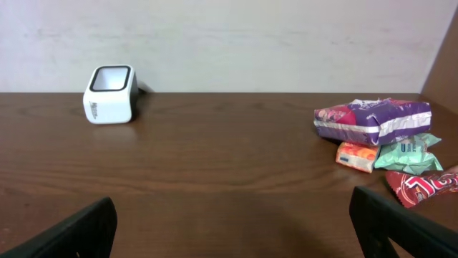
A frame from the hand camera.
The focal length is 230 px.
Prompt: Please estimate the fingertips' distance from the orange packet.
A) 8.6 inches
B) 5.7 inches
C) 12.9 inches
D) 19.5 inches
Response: C) 12.9 inches

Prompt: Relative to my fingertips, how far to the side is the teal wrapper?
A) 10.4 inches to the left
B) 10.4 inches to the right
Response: B) 10.4 inches to the right

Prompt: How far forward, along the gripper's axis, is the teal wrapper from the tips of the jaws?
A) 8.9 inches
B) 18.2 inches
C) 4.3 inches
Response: A) 8.9 inches

